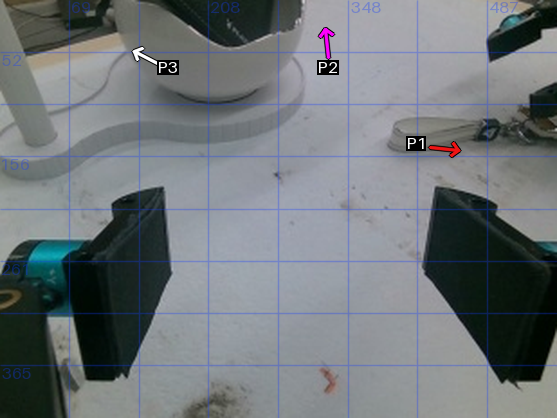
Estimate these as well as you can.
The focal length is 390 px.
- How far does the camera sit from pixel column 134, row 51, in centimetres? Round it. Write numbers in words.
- Twenty-six centimetres.
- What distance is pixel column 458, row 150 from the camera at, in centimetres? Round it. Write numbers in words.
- Thirty centimetres.
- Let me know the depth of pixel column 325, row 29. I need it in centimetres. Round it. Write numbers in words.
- Forty-five centimetres.
